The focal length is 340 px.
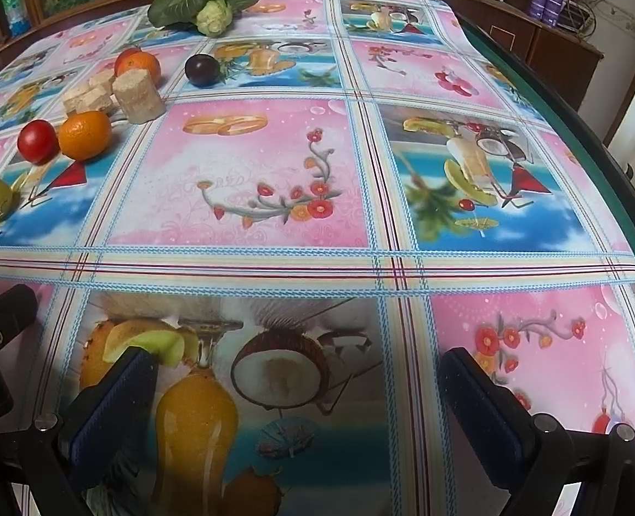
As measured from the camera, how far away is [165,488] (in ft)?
0.268

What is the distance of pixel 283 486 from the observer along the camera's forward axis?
0.287ft

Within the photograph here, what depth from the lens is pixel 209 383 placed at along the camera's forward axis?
10.6 centimetres

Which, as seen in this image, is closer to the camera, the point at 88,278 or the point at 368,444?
the point at 368,444

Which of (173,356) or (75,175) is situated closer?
(173,356)

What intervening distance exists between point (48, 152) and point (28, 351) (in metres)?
0.146

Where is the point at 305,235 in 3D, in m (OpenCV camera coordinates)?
(-0.005, -0.010, 0.145)

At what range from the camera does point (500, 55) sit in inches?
13.09

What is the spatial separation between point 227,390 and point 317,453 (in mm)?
37

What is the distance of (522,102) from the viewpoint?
0.254 m

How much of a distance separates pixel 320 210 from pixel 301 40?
24.5 centimetres

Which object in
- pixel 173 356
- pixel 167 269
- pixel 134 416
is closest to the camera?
pixel 134 416

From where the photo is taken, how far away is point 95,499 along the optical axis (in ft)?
0.241

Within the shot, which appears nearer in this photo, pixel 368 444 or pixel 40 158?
pixel 368 444

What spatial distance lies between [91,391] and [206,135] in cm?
15.9

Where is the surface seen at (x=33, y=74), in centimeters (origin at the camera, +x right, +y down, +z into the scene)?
(-39.8, -26.3, 29.5)

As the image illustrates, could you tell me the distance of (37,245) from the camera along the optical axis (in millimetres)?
132

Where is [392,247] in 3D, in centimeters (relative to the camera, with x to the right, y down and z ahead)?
(3.3, -0.4, 14.4)

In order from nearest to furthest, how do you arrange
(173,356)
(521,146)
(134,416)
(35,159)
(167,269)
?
(134,416), (173,356), (167,269), (35,159), (521,146)

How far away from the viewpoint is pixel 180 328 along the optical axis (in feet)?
0.382

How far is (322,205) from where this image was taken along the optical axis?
0.156 metres

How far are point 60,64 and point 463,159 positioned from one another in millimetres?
490

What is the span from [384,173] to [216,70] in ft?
0.497
